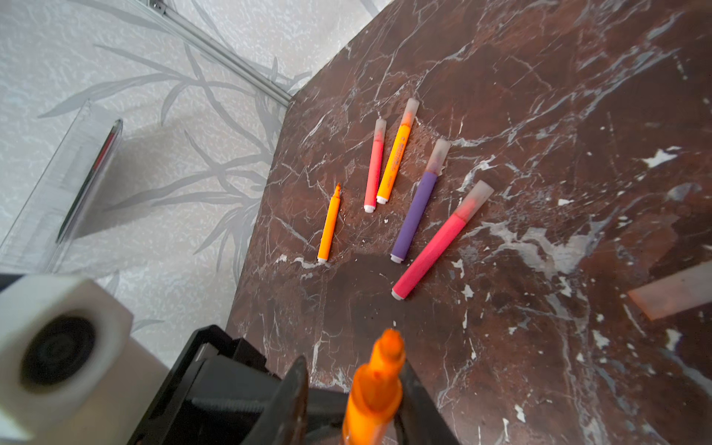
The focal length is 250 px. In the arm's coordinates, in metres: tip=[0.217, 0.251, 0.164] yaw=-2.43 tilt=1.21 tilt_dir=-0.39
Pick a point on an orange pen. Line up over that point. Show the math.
Orange pen: pixel (373, 385)
Going straight down, the gripper lands at: (505, 371)
Gap right in the image ≈ 0.027 m (measured in the arm's xy plane; from this camera angle, the point appears left of the landing spot)
Gap up in the image ≈ -0.005 m
Image right, in the arm's axes = (cos(yaw), sin(yaw)) = (cos(-2.43), sin(-2.43)) = (-0.757, -0.653)
Image up, in the arm's axes = (-sin(yaw), cos(yaw)) = (0.653, -0.757)
Move = gap right × image right + gap up × image up = 0.027 × (-0.757, -0.653) + (-0.005) × (0.653, -0.757) = (-0.024, -0.014) m
Goal = tip + move = (0.217, 0.251) + (-0.024, -0.014) = (0.193, 0.237) m
Distance to move = √((-0.024)² + (-0.014)²) = 0.028 m
Lined up to begin with (within 0.02 m)? 0.028 ≥ 0.02, so no
